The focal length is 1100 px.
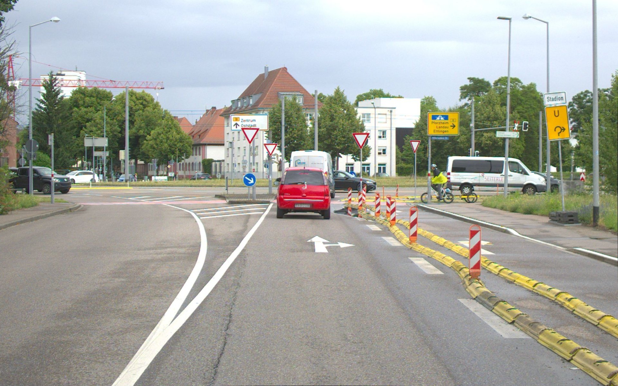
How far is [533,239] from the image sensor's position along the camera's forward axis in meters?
25.0

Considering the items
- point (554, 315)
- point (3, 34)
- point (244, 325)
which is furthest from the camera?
point (3, 34)

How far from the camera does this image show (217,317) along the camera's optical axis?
1119 centimetres

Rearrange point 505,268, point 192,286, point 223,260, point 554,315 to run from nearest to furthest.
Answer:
point 554,315 < point 192,286 < point 505,268 < point 223,260

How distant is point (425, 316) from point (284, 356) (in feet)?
9.95

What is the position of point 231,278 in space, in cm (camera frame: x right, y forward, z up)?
(-103, 1501, -121)

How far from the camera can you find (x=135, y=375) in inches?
318

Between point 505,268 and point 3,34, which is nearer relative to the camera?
point 505,268

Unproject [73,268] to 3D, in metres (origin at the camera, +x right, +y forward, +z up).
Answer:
(-3.71, 17.48, -1.24)

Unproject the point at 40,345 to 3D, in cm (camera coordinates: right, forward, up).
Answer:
(-233, 962, -136)

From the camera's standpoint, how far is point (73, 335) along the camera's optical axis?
10182mm

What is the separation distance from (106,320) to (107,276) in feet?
16.0

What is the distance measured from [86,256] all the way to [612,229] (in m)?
13.5

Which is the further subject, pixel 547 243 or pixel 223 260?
pixel 547 243

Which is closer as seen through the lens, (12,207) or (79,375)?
(79,375)

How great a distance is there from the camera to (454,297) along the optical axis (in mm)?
13425

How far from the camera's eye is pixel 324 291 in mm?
13663

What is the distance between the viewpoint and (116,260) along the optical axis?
18.5 m

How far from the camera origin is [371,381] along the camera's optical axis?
7926mm

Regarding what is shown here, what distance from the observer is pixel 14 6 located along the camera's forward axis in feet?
163

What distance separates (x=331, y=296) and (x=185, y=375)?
504cm

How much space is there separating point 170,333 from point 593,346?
3.81 m

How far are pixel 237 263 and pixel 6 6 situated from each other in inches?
1427
